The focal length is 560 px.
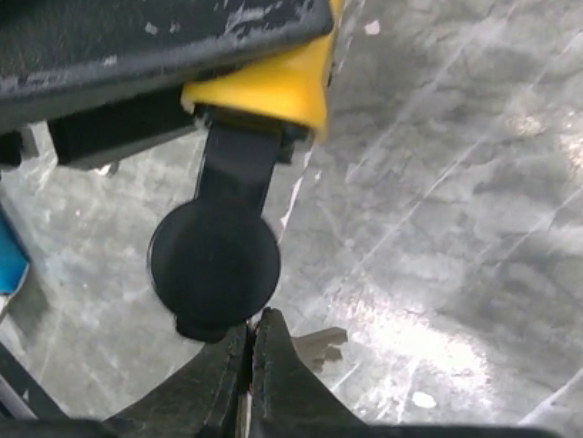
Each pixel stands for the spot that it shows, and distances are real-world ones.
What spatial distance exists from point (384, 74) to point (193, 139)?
106mm

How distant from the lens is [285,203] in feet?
0.801

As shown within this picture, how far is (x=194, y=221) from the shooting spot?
0.309ft

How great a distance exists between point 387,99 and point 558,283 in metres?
0.091

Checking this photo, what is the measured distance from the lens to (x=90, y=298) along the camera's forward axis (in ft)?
1.068

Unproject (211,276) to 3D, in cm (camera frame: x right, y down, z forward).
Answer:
(-1.3, 1.0, 9.3)

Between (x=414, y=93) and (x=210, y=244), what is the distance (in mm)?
142

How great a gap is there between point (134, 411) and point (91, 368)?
268 mm

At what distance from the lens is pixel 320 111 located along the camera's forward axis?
0.350ft

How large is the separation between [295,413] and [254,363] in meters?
0.026

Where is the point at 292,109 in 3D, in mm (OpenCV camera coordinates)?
(0, -20, 104)

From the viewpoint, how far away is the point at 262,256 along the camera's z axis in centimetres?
9.4

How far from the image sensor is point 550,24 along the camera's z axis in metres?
0.186

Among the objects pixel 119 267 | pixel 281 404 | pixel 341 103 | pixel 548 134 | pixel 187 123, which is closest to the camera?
pixel 281 404

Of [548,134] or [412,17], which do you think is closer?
[548,134]

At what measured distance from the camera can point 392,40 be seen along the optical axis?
22.0 centimetres

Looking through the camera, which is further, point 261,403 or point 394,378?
point 394,378

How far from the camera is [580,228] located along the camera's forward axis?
0.176 meters

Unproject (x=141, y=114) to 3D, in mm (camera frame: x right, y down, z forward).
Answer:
(-40, -28, 150)

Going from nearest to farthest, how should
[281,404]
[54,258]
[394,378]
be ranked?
[281,404]
[394,378]
[54,258]

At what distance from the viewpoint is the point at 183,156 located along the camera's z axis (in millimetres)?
285

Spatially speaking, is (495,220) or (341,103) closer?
(495,220)
